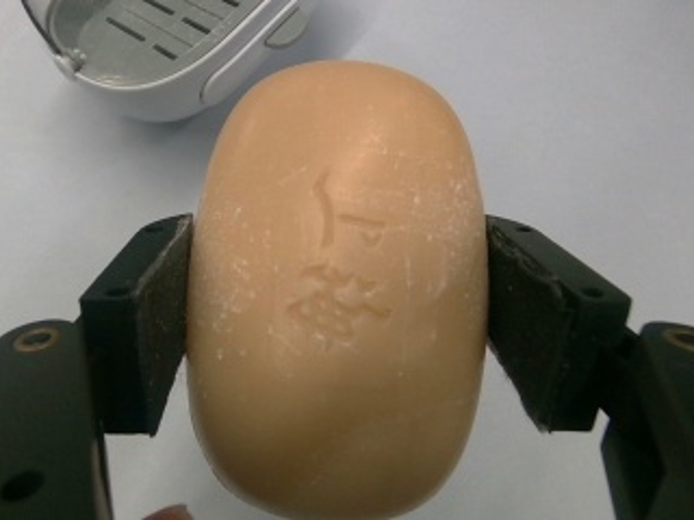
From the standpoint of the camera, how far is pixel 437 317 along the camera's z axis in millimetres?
79

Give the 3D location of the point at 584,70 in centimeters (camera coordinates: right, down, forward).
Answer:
(11.3, -9.1, 23.5)

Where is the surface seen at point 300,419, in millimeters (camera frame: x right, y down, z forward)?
(-7, 25, 74)

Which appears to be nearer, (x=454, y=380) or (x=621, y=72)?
(x=454, y=380)

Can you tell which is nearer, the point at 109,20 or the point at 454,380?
the point at 454,380

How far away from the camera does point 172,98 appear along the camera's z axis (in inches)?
6.76

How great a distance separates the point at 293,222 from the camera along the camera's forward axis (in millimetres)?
76

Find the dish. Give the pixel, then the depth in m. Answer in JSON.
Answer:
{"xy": [170, 50], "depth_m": 0.176}

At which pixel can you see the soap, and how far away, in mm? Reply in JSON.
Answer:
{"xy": [337, 293], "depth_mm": 74}

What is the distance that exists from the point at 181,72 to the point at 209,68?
1.1cm

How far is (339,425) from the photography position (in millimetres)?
75

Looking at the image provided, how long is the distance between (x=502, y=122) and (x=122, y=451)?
215 mm

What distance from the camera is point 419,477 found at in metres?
0.080

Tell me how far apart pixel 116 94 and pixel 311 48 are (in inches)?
3.87

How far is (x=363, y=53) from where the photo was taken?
22.6 cm

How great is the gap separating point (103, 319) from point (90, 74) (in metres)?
0.134

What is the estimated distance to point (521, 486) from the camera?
18.9 centimetres

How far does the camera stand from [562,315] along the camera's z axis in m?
0.075
